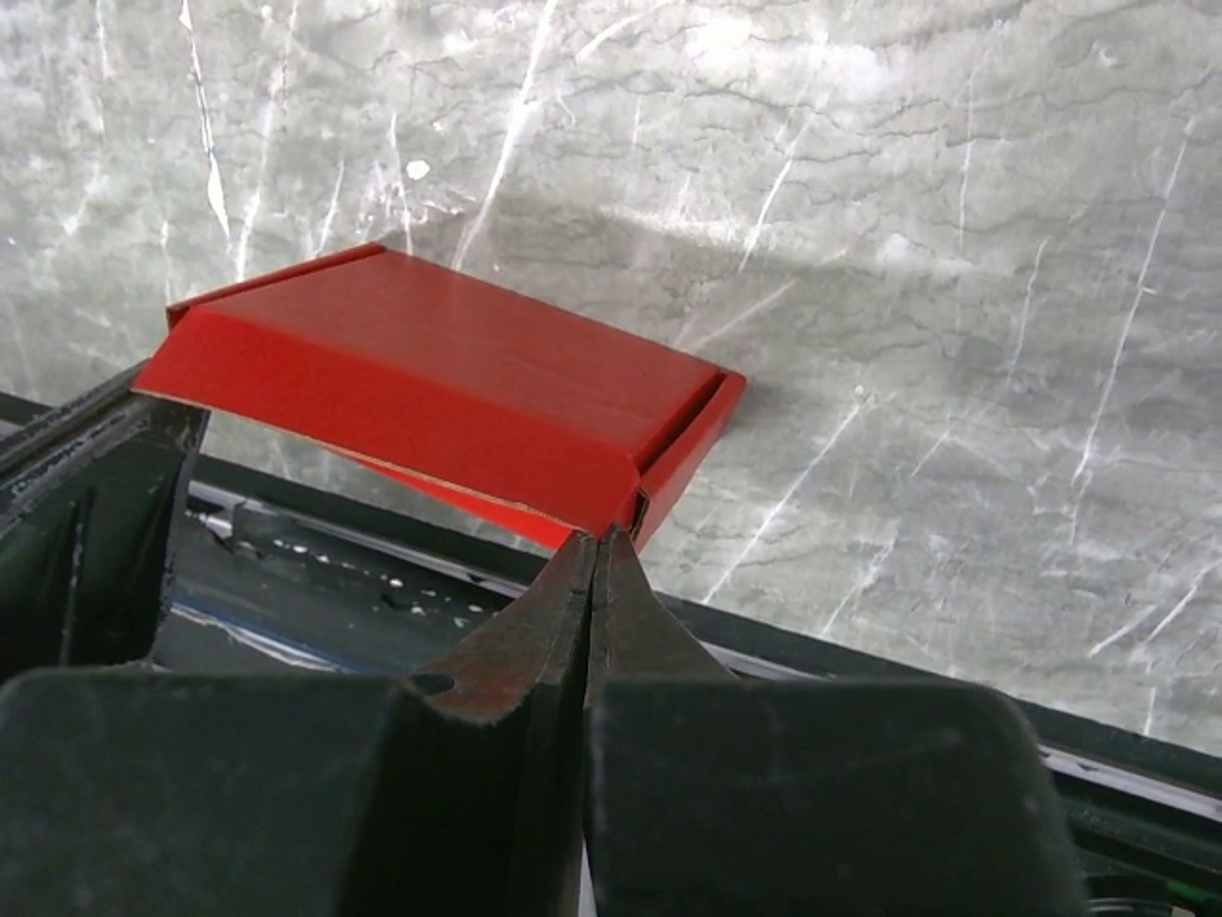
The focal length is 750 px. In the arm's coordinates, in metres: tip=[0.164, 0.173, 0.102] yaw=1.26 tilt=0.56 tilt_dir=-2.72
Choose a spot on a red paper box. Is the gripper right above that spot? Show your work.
Red paper box: at (548, 421)
Going straight down, the gripper lands at: (649, 485)
Error right in the picture ~ -0.023 m
Error up in the picture ~ 0.014 m
Picture right, in the arm's axes = (cos(yaw), sin(yaw)) = (cos(1.26), sin(1.26)) = (0.306, 0.952)
Picture up, in the arm's axes = (-sin(yaw), cos(yaw)) = (-0.952, 0.306)
Move = error right * picture right + error up * picture up = -0.023 * (0.306, 0.952) + 0.014 * (-0.952, 0.306) = (-0.020, -0.018) m
New position = tip + move = (0.164, 0.173) + (-0.020, -0.018) = (0.144, 0.155) m
Distance to move = sqrt((-0.020)**2 + (-0.018)**2) = 0.027 m
Lined up (within 0.02 m)? 0.027 >= 0.02, so no
